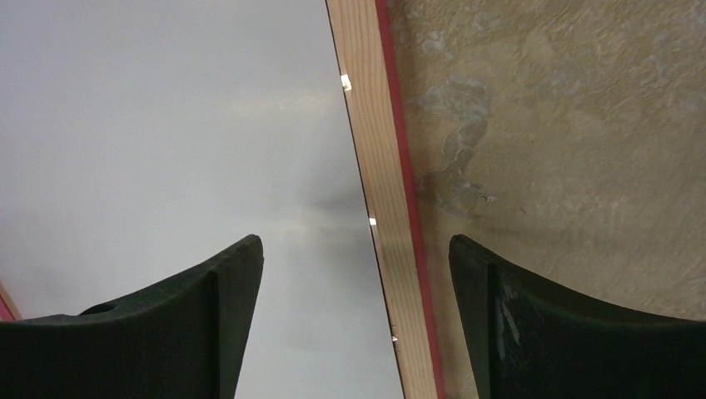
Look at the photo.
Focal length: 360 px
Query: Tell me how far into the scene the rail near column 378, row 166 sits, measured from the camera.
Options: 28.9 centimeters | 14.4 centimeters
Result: 14.4 centimeters
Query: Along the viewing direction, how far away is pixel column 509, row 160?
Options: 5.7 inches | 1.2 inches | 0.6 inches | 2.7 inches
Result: 5.7 inches
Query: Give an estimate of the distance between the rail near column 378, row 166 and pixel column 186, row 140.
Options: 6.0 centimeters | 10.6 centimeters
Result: 10.6 centimeters
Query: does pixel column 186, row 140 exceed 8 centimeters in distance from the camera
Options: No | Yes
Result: Yes
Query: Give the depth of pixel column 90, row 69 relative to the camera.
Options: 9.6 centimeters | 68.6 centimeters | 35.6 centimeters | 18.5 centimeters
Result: 18.5 centimeters
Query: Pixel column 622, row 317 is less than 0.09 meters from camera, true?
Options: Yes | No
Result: Yes
